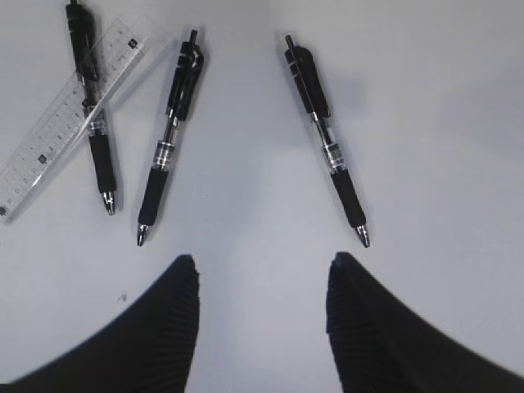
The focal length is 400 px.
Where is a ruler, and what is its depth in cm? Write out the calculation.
Position in the image: (120, 48)
Edges: (48, 109), (80, 134)
Size in the image = √((80 − 48)² + (134 − 109)²) = 41 px
Physical size ≈ 2.8 cm
Distance = focal length × physical size ÷ size in the image = 400 × 2.8 ÷ 41 = 27.3 cm
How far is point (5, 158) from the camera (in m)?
0.281
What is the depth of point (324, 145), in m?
0.263
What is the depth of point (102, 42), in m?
0.268
